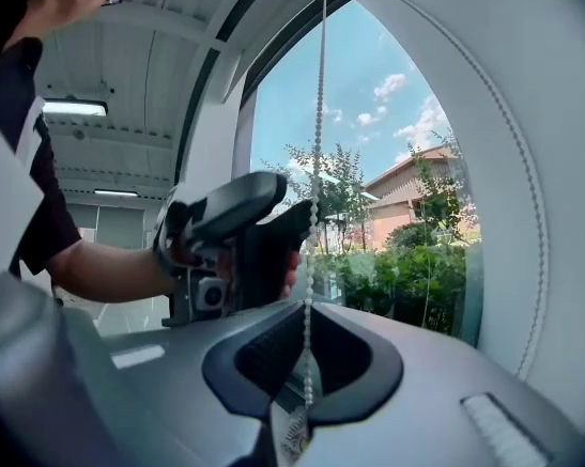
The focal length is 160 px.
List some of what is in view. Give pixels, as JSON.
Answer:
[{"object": "bead chain", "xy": [319, 119]}]

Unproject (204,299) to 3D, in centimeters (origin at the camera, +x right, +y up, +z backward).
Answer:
(-7.8, -5.9, -13.2)

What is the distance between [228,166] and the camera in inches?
27.62

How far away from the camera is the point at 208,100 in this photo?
25.57 inches

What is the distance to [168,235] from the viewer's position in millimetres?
137

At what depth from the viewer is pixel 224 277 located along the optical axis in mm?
159

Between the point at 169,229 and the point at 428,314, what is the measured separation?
48.4 cm

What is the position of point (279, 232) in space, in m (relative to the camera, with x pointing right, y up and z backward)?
(-0.013, 0.001, -0.159)

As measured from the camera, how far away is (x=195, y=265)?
149mm

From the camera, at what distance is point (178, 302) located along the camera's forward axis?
13.4 centimetres

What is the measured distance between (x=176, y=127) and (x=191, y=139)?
66.30 inches

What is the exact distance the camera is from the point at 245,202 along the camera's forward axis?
0.296 ft

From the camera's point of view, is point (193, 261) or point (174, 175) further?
point (174, 175)

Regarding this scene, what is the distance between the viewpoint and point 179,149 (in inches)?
81.40

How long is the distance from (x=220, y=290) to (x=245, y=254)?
0.139ft

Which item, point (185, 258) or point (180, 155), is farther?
point (180, 155)

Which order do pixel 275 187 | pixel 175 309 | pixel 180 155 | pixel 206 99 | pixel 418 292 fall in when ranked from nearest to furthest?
pixel 275 187
pixel 175 309
pixel 418 292
pixel 206 99
pixel 180 155

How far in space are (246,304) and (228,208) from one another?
109 millimetres
